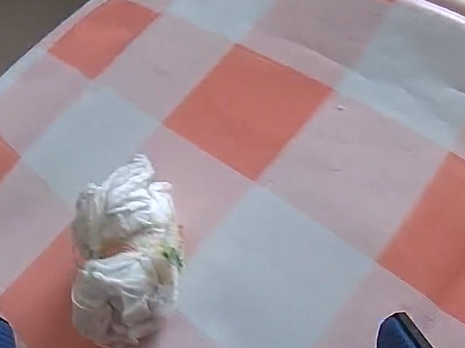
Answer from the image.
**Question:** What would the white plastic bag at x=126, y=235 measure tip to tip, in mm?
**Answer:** Best guess, 66 mm.

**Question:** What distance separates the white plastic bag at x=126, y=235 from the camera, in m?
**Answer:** Maybe 0.15 m.

